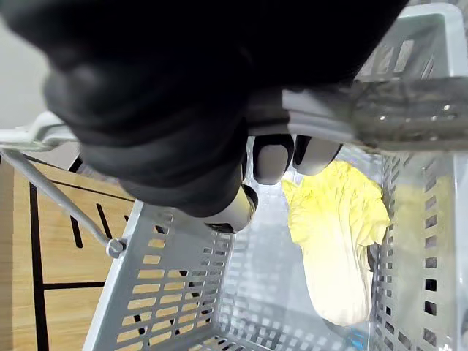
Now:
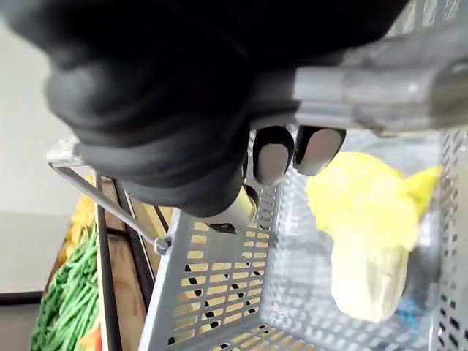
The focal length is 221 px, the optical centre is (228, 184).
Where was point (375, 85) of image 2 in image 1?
moved
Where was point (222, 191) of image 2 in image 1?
on the gripper
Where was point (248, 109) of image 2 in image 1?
on the gripper
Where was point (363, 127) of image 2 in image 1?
on the gripper
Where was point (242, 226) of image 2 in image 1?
on the gripper
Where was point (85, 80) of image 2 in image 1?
on the gripper
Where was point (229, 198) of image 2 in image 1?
on the gripper
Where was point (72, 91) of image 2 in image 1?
on the gripper
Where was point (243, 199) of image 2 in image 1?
on the gripper
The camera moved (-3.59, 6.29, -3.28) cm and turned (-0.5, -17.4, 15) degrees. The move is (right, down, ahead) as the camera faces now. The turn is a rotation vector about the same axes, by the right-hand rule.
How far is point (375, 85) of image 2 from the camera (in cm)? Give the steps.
In image 1: it moved, so can't triangulate
Depth ≈ 5.3 cm
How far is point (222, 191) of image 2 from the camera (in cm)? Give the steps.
In image 1: it moves with the camera, so can't triangulate
Depth ≈ 7.7 cm
